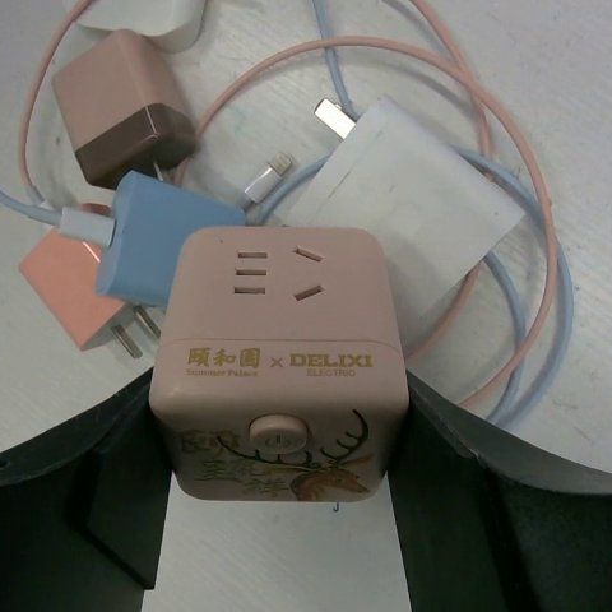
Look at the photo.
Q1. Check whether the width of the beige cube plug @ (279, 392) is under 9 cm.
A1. yes

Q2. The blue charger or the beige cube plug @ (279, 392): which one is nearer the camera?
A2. the beige cube plug

